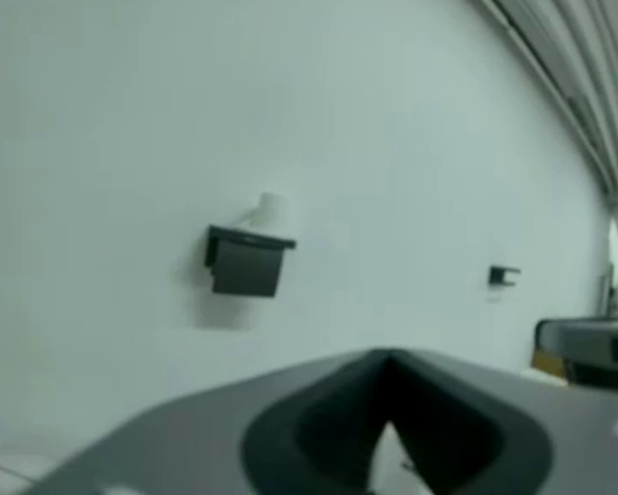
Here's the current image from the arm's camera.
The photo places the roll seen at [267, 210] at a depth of 54 centimeters.
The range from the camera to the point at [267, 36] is 56 centimeters.
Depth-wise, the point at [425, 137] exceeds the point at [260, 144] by 18 centimeters.
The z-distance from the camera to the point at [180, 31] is 49 centimeters.
